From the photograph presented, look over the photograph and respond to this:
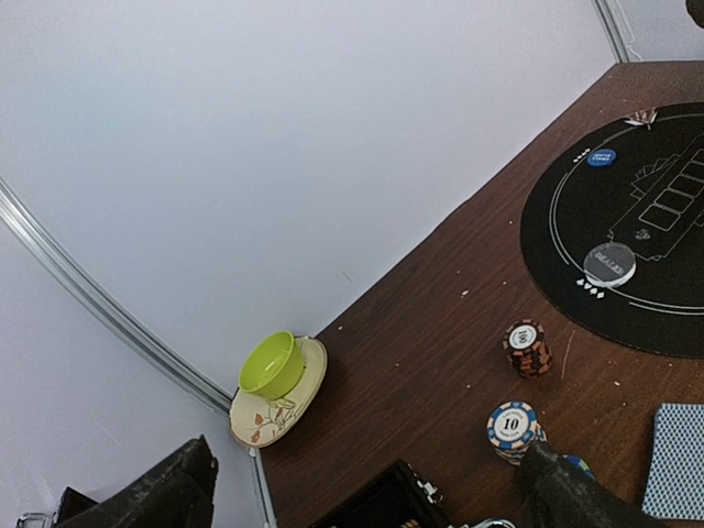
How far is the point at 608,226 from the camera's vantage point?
0.38m

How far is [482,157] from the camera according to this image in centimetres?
63.0

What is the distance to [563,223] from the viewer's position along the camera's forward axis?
17.17 inches

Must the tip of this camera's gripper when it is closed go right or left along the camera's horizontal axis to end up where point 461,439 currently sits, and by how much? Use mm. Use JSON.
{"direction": "right", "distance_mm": 94}

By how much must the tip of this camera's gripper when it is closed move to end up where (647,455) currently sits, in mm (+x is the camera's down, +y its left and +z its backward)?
(85, -216, -107)

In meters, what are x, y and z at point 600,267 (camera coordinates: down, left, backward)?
(-0.007, -0.257, -0.344)

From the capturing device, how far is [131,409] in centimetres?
40.2

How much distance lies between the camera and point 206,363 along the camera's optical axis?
58.1 centimetres

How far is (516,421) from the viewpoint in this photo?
0.823ft

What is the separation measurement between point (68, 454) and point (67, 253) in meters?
0.33

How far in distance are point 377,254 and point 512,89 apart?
1.348 feet

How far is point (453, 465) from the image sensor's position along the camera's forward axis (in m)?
0.30

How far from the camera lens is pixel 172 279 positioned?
522 millimetres

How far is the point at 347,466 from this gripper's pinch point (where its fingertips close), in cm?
32.9

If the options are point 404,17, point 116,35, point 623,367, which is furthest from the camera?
point 404,17

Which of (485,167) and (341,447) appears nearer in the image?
(341,447)

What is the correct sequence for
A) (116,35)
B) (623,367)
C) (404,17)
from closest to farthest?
1. (623,367)
2. (116,35)
3. (404,17)

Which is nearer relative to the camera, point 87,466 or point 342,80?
point 87,466

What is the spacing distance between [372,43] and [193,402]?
64.7 centimetres

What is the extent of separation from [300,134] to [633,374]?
20.22 inches

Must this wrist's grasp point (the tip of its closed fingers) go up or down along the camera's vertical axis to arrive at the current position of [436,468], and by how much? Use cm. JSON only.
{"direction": "down", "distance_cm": 13.1}

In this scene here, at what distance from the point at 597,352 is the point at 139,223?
0.60m

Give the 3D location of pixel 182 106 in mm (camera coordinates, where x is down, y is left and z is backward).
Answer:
(-240, 256, -449)

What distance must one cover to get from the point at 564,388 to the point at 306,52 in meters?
0.55

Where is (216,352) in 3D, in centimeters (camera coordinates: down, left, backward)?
(13.1, 24.5, -58.1)

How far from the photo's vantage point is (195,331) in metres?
0.56

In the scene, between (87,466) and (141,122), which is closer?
(87,466)
